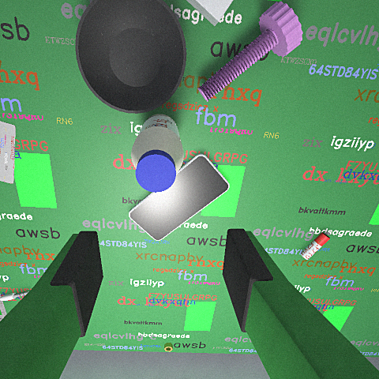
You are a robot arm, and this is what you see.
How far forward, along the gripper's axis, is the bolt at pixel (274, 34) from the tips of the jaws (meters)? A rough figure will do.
0.19 m.
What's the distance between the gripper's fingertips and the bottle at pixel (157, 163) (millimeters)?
81 mm.
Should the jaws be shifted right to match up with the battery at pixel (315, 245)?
Yes.
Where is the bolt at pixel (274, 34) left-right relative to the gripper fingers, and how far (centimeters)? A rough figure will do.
12 cm to the right.
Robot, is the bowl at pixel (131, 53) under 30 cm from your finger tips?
Yes.
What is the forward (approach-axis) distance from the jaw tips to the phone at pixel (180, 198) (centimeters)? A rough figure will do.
22 cm.
